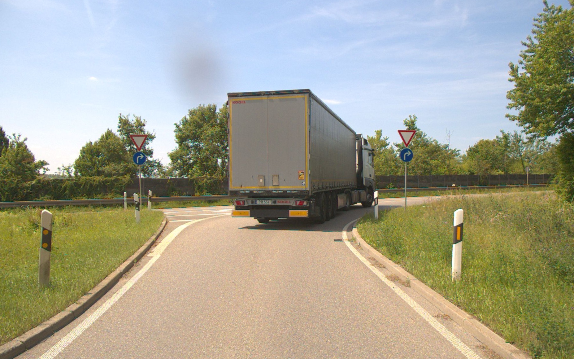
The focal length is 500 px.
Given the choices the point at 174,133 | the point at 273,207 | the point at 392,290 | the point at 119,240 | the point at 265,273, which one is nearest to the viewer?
the point at 392,290

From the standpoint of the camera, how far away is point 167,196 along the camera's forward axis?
36.3 m

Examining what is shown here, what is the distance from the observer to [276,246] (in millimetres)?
11282

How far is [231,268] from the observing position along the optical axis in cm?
852

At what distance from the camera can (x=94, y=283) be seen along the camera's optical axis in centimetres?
653

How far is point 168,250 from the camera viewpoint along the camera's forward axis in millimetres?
10611

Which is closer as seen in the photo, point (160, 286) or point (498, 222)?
point (160, 286)

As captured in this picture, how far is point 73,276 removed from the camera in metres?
7.04

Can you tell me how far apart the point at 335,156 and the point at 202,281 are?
12835 mm

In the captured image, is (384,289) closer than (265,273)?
Yes

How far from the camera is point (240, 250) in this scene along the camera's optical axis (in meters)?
10.7

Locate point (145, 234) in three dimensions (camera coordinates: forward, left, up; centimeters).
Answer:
(1176, 333, -123)

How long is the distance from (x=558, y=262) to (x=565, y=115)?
57.8 feet

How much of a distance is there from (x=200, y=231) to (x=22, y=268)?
23.3 feet

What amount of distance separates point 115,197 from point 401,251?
28168 mm

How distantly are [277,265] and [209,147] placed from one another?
123 ft

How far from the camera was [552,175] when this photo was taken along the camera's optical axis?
75.3 ft

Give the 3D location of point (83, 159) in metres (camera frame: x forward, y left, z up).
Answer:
(53.11, 21.52, 2.01)

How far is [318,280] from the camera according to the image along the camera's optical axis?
758 cm

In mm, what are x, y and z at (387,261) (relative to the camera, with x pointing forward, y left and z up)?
(8782, -1762, -1375)

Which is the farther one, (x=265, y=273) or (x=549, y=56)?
(x=549, y=56)

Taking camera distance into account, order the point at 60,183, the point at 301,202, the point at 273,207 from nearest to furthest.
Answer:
the point at 301,202 < the point at 273,207 < the point at 60,183

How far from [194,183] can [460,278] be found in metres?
31.9
